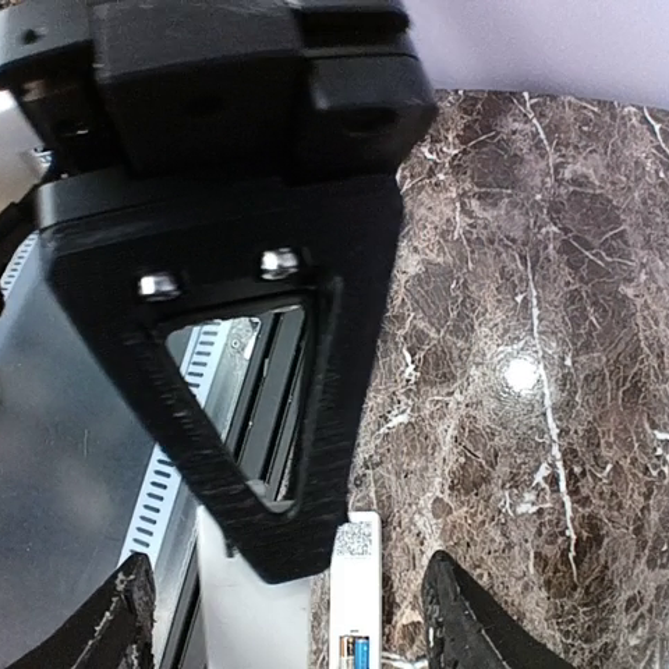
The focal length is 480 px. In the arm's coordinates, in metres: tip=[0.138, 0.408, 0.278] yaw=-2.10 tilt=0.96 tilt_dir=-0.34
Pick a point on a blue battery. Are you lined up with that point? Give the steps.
Blue battery: at (363, 644)
Where the gripper would land if lowered straight down: (288, 577)
Gap right in the image ≈ -0.014 m, after correcting for the viewing angle (in raw pixels, the point is right of the landing spot)
Gap up in the image ≈ -0.053 m
Image right, in the arm's axes = (cos(yaw), sin(yaw)) = (cos(-2.10), sin(-2.10)) = (-0.505, -0.863)
Image up, in the arm's axes = (-sin(yaw), cos(yaw)) = (0.863, -0.505)
Move = gap right × image right + gap up × image up = -0.014 × (-0.505, -0.863) + (-0.053) × (0.863, -0.505) = (-0.039, 0.039) m
New position = tip + move = (0.138, 0.408) + (-0.039, 0.039) = (0.099, 0.447) m
Length of the move = √((-0.039)² + 0.039²) = 0.055 m
Lined up (within 0.02 m)? 0.055 ≥ 0.02, so no
